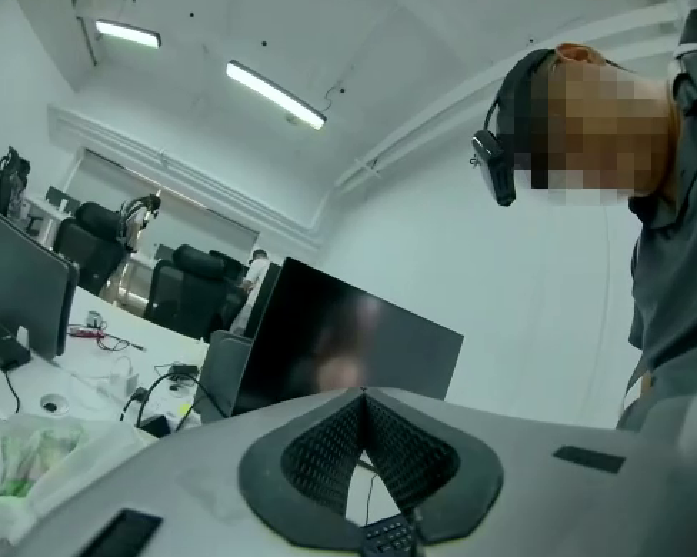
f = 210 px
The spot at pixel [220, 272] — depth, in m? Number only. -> 1.387
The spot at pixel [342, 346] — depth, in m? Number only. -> 0.435
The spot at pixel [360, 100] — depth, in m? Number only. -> 2.072
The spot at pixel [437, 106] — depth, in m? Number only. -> 1.381
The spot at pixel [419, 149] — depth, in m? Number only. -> 2.330
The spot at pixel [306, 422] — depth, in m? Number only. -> 0.072
